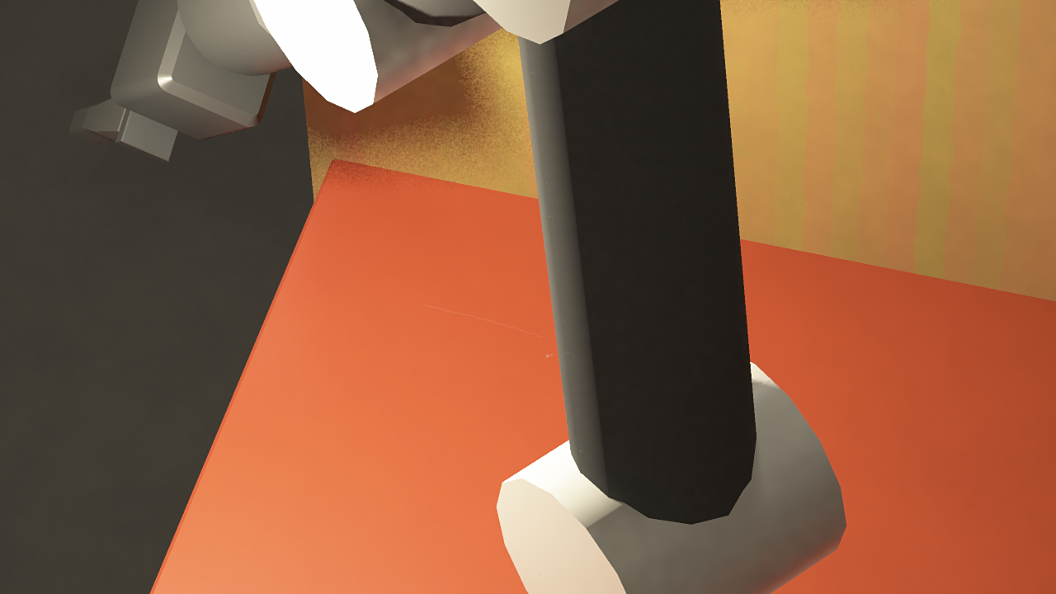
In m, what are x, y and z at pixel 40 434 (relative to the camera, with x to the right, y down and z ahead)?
(-0.297, 0.084, 2.790)

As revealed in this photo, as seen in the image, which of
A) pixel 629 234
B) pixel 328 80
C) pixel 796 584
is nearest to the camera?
pixel 629 234

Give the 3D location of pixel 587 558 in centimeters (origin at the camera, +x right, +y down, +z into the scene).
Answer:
(2.1, 9.2, 161.4)

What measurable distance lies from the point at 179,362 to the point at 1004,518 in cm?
103.6

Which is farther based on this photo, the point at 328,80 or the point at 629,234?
the point at 328,80

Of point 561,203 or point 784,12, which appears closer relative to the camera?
point 561,203

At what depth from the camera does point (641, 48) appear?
145.1cm

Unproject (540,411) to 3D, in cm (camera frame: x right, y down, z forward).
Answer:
(0.5, 4.8, 191.7)

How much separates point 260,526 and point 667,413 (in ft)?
1.158

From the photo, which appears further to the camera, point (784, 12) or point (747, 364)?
point (784, 12)

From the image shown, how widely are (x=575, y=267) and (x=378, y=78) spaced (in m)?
0.127

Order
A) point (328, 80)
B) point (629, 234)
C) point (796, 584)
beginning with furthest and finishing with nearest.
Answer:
1. point (796, 584)
2. point (328, 80)
3. point (629, 234)

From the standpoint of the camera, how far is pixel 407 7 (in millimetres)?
1596

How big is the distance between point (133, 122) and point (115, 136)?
1.02 inches

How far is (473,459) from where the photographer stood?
190.1 cm

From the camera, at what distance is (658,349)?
1.548 metres

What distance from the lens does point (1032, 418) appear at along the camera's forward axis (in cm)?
190.7

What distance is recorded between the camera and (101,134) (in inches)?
72.14

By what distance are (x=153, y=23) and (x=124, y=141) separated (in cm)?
5.1

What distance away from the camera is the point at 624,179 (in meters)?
1.492

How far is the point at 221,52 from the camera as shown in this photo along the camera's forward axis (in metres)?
1.745

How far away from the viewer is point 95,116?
72.43 inches

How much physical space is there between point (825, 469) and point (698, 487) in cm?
5.9
